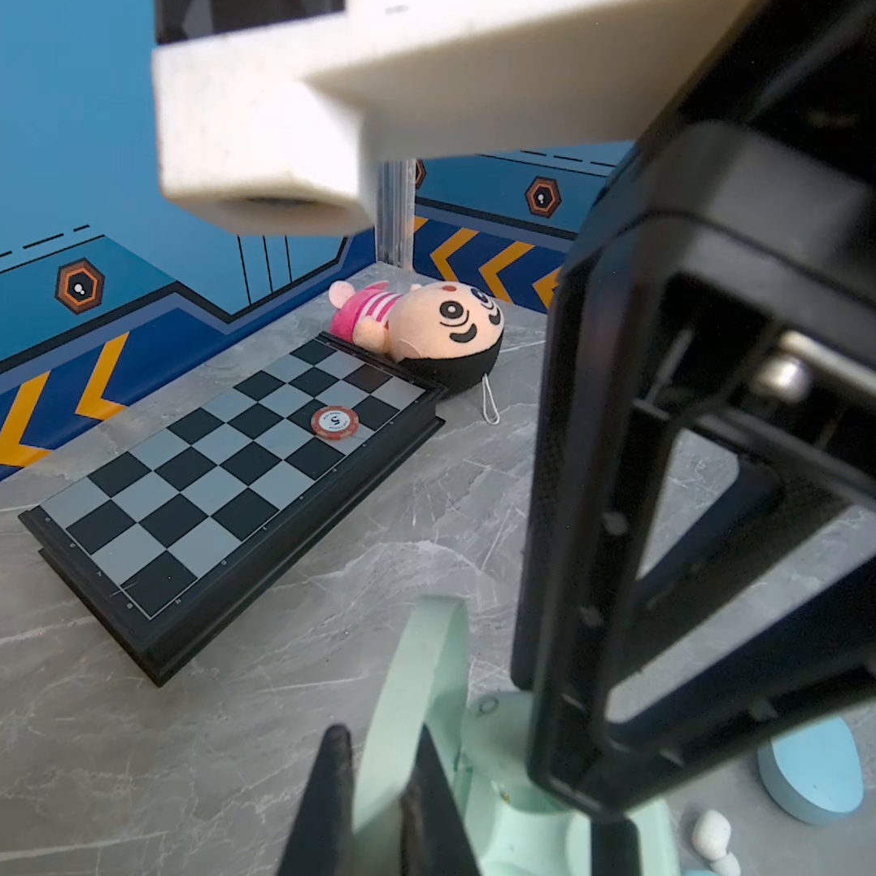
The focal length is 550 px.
Operator: length the chessboard please
Tell me briefly.
Robot: 12.3 in.
Operator: The poker chip or the chessboard, farther from camera? Tell me briefly.
Robot: The more distant is the poker chip.
